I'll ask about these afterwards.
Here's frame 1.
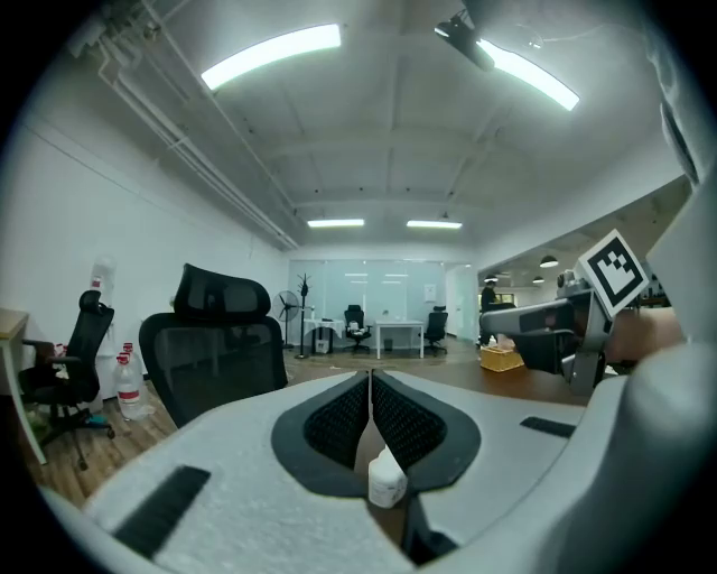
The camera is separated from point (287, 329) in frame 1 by 4.1 meters.
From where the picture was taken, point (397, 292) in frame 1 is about 4.3 meters away.
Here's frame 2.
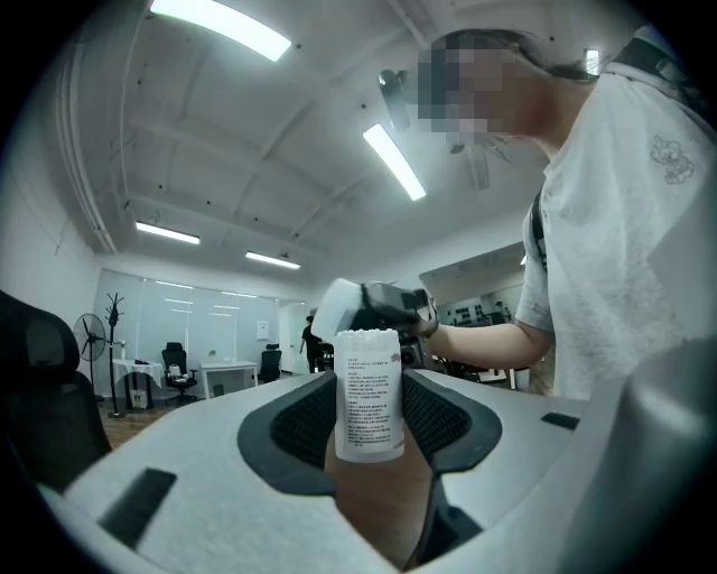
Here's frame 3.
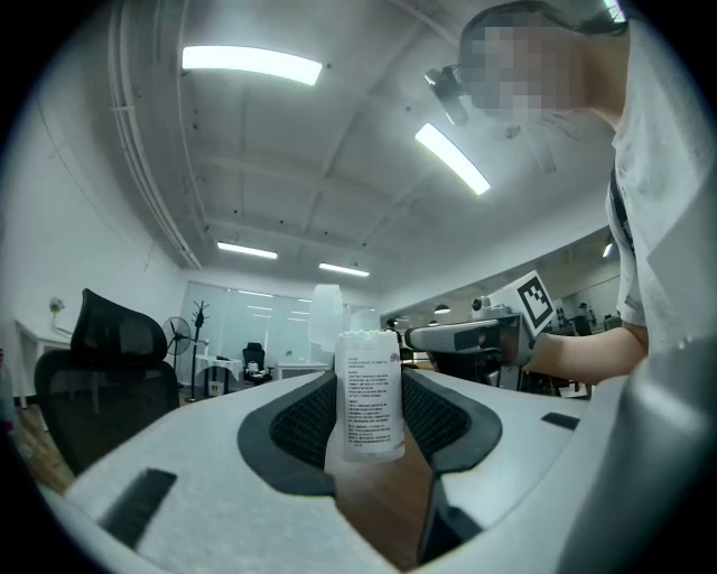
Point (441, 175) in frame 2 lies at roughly 2.7 meters from the camera.
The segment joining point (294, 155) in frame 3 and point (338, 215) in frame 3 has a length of 1.5 meters.
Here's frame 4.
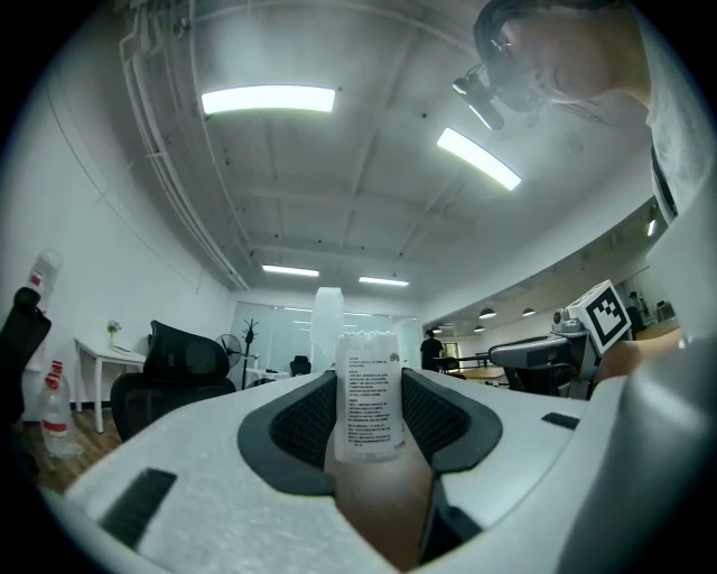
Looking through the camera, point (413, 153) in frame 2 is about 2.2 meters away.
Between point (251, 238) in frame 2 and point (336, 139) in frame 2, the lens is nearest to point (336, 139) in frame 2.
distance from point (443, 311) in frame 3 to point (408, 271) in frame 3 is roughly 1.8 meters
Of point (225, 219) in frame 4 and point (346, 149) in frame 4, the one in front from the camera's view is point (346, 149) in frame 4.
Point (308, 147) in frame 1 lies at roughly 2.2 meters from the camera.
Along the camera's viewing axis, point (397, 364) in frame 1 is 2.8 meters out.
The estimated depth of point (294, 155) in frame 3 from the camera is 2.1 meters.
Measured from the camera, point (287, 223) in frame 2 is 3.5 meters away.
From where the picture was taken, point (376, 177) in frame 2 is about 2.7 meters away.
